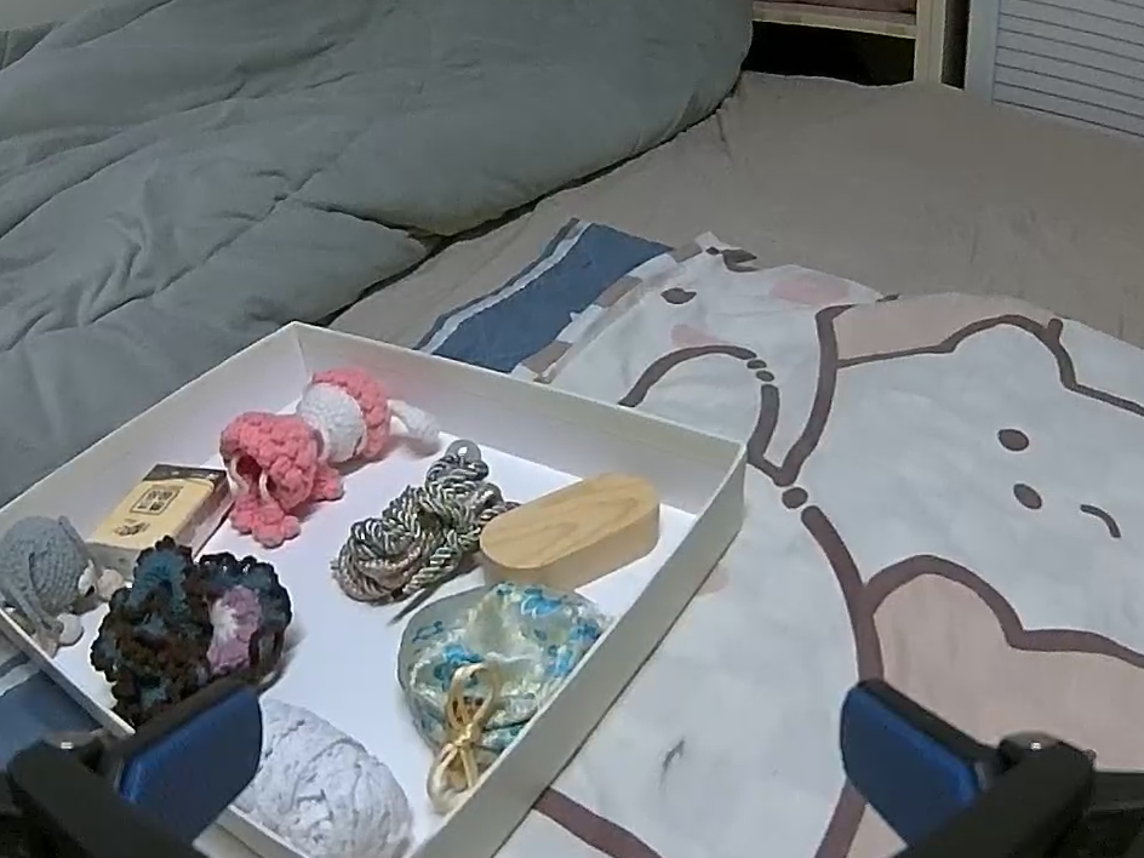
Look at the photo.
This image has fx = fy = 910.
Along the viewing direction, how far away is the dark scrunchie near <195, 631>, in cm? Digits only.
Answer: 34.6
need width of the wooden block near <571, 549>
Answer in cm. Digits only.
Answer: 4.7
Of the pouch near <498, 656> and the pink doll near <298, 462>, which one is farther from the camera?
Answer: pink doll
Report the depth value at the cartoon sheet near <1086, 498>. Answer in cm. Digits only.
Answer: 42.2
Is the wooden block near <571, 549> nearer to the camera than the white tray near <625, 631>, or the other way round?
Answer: white tray
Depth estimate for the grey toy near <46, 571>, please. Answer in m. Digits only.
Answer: 0.390
